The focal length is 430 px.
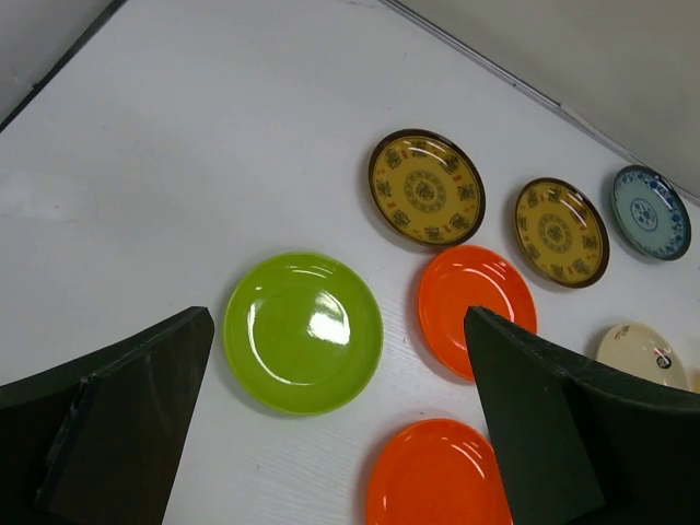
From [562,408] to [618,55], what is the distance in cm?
65.0

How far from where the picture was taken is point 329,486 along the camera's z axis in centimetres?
37.4

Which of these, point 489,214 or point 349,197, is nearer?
point 349,197

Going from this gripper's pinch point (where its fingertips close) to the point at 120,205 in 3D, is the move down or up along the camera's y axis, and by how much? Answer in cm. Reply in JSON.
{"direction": "up", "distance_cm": 7.4}

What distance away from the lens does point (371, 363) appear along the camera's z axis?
407 millimetres

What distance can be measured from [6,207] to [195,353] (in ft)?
1.105

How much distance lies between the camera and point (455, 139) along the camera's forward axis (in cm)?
54.5

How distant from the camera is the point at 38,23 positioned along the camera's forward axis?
1.331 feet

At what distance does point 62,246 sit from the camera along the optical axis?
361 millimetres

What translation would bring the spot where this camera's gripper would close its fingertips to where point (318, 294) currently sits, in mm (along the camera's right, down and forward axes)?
(-27, 9, 266)

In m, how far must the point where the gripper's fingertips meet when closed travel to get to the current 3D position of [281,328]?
0.256

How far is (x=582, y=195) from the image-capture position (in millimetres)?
572

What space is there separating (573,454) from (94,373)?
9.5 centimetres

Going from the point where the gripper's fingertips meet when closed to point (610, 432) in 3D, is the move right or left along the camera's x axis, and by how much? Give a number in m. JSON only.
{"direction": "right", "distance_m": 0.046}

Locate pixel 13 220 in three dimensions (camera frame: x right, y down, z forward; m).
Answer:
(-0.285, -0.041, 0.355)

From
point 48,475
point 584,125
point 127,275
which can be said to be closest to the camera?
point 48,475

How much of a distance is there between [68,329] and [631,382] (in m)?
0.389

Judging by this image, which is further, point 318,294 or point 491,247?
point 491,247

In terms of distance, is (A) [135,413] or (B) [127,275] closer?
(A) [135,413]

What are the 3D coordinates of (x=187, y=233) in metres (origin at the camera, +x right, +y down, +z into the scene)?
(-0.155, -0.033, 0.399)

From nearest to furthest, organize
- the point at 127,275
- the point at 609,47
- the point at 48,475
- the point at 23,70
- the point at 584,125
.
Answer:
the point at 48,475 → the point at 127,275 → the point at 23,70 → the point at 609,47 → the point at 584,125

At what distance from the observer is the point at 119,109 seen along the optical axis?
412 millimetres

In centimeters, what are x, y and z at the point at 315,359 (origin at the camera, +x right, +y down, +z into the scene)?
(-3.5, 8.4, 39.6)

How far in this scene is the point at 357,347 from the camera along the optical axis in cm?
41.2

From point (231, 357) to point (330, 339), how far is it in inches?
3.65

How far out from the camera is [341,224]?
1.494 ft

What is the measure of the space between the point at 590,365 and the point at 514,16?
61.5 cm
